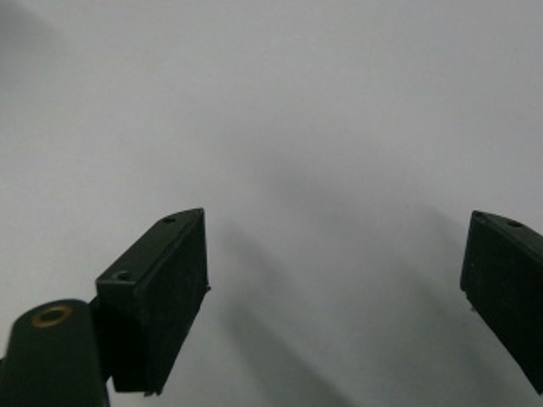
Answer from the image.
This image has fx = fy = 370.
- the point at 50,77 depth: 16 centimetres
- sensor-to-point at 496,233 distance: 8 centimetres
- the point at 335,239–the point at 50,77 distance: 14 centimetres
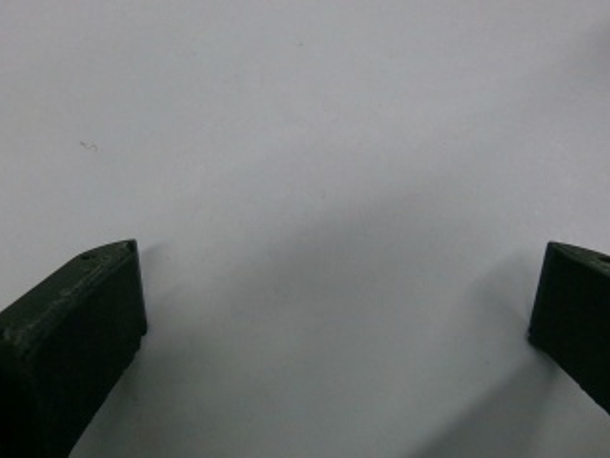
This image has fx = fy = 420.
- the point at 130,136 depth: 13 centimetres
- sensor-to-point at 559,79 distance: 14 centimetres
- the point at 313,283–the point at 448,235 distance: 4 centimetres
